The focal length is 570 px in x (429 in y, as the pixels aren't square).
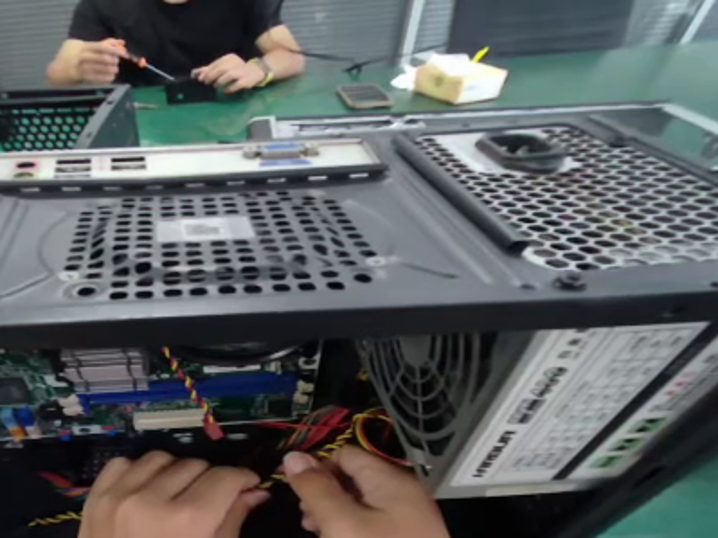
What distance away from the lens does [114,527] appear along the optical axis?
223mm

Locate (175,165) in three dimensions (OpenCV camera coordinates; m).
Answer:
(-0.073, -0.054, 0.234)

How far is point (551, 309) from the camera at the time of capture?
15.8 cm

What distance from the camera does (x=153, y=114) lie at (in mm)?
1225

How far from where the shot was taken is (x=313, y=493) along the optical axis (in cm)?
26.7

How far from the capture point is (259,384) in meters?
0.35

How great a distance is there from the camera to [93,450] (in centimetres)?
35.0

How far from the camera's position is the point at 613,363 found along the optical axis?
18.8cm

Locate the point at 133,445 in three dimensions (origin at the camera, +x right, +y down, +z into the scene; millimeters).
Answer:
(-154, 160, 355)

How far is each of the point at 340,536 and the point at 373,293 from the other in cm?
18.0

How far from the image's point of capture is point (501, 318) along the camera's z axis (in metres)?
0.15

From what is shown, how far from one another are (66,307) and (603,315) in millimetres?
131

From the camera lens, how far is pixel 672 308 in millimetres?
166

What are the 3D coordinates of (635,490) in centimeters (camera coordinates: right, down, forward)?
(10.6, 11.6, 23.9)
